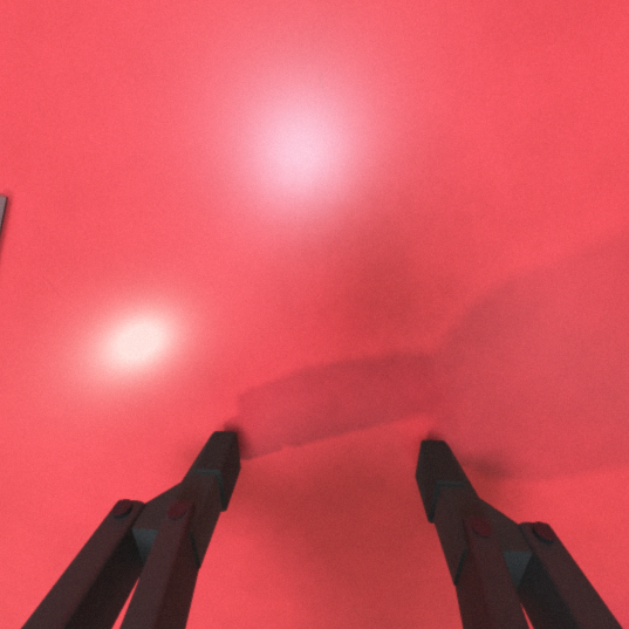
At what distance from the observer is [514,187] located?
0.081 metres

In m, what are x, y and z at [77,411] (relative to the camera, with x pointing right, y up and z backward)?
(-0.090, -0.037, -0.115)

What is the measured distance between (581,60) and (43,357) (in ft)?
0.599

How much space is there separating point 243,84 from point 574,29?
0.080 metres

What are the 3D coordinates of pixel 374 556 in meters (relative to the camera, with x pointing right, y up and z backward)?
(0.025, -0.103, -0.129)

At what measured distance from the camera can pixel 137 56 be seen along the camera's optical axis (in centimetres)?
7.8

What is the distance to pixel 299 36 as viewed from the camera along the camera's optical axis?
0.243 feet

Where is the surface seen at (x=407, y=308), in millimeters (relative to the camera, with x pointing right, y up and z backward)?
(29, 2, -94)

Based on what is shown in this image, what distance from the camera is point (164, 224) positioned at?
3.57 inches

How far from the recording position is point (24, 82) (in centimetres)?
8.1

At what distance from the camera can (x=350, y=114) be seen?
79mm

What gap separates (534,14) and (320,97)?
5.2cm

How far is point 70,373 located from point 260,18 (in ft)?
0.413

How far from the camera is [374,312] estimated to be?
0.095m

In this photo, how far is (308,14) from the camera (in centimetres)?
7.3

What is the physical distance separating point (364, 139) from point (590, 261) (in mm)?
73

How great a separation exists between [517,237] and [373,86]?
0.057 metres

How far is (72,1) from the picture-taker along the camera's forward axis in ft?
0.246
